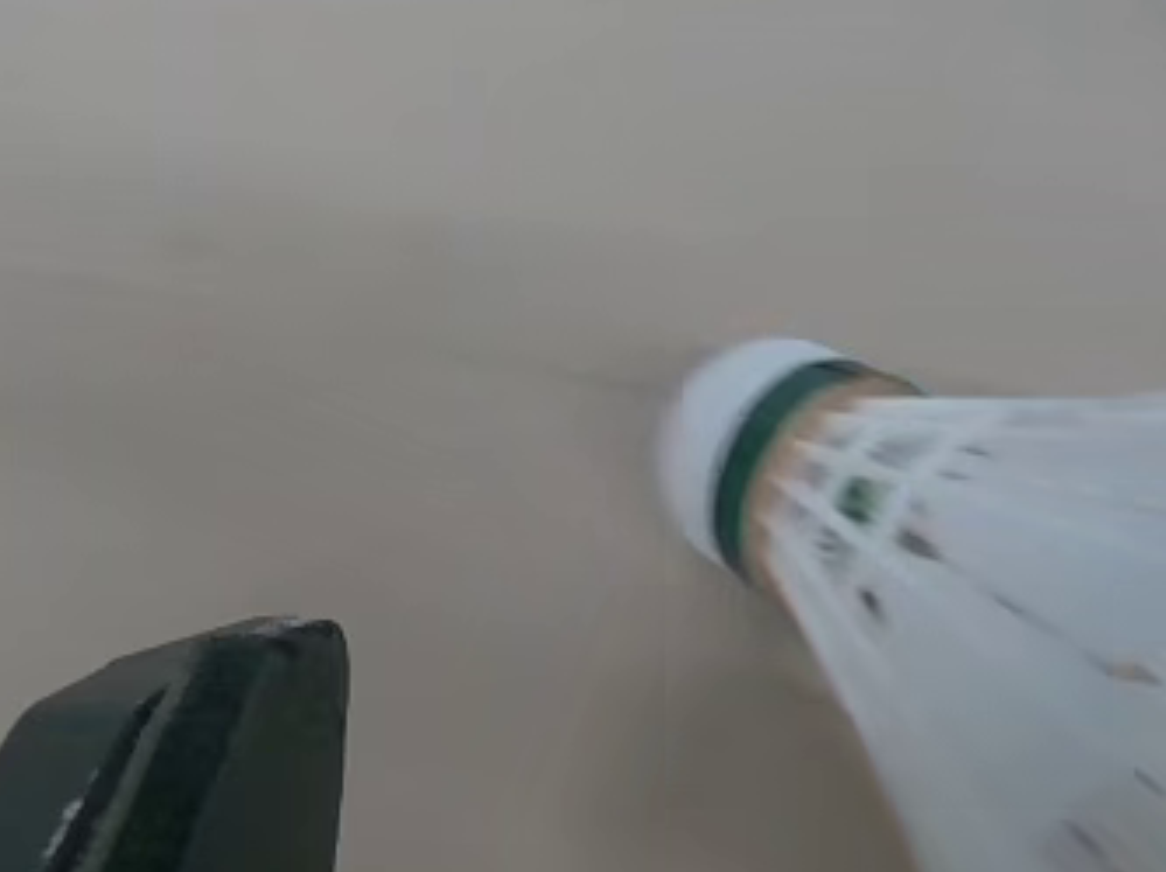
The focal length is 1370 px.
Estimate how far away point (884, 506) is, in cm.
12.4
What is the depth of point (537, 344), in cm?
17.0
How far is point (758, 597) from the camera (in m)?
0.14
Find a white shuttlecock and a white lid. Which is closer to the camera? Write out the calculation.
White shuttlecock: at (1027, 590), depth ≈ 11.8 cm
White lid: at (716, 397), depth ≈ 14.2 cm
Comparison: 11.8 < 14.2
Answer: white shuttlecock
